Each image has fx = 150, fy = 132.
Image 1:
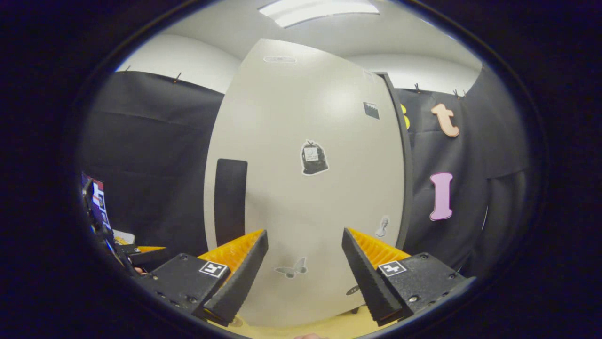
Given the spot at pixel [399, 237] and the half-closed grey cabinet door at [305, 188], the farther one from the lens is the spot at pixel [399, 237].
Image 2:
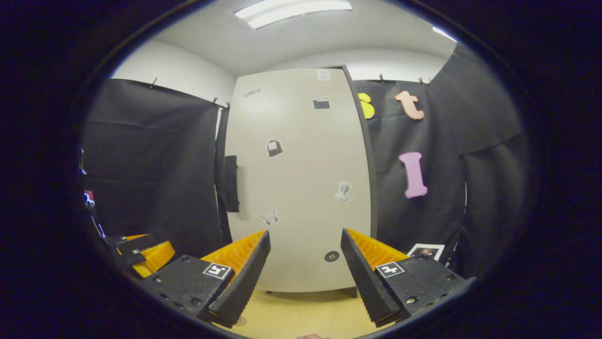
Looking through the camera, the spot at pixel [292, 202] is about 13.8 inches away.
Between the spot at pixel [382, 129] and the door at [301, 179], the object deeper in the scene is the spot at pixel [382, 129].
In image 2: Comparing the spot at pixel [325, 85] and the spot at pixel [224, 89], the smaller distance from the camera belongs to the spot at pixel [325, 85].
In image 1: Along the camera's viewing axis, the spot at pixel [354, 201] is 9.1 inches out.
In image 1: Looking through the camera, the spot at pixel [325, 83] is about 9.3 inches away.
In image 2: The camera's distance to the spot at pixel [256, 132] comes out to 14.5 inches.
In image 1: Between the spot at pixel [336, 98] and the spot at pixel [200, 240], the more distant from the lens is the spot at pixel [200, 240].
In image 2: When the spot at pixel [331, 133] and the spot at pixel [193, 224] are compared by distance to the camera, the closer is the spot at pixel [331, 133].
